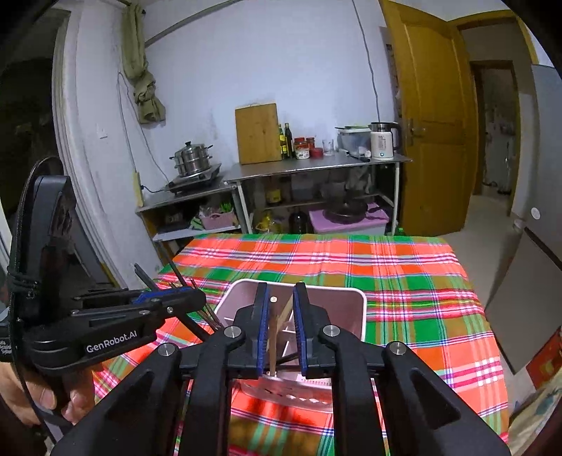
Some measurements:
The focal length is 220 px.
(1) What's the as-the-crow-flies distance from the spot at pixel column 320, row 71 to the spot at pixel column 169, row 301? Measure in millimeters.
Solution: About 1723mm.
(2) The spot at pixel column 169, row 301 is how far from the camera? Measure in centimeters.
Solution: About 14.1cm.
